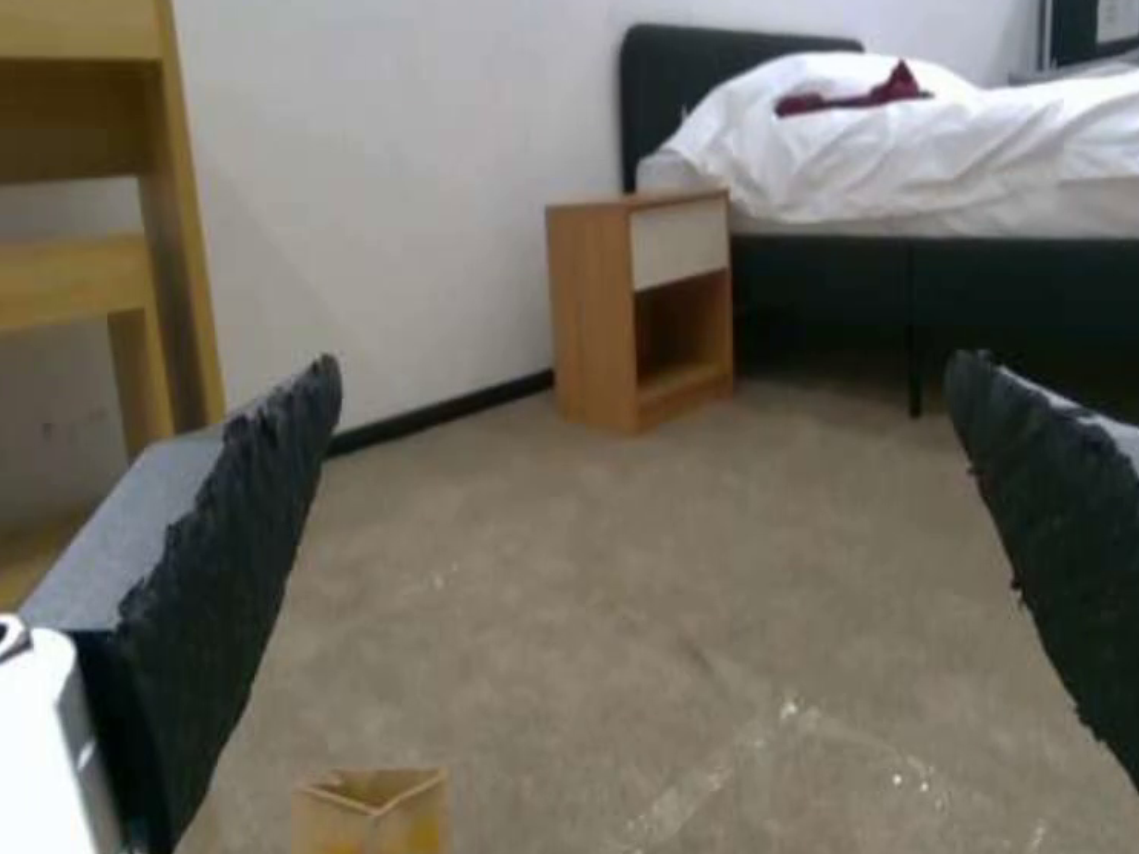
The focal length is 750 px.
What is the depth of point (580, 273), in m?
1.956
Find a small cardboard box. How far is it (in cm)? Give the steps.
Location: (364, 821)
Edges: (291, 831), (449, 825)
Size in pixels = √((449 - 291)² + (831 - 825)²) = 158 px
Physical size ≈ 14.8 cm
Distance = focal length × physical size / size in pixels = 750 × 14.8 / 158 = 70.3 cm
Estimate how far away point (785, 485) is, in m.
1.525
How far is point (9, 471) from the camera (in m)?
1.503
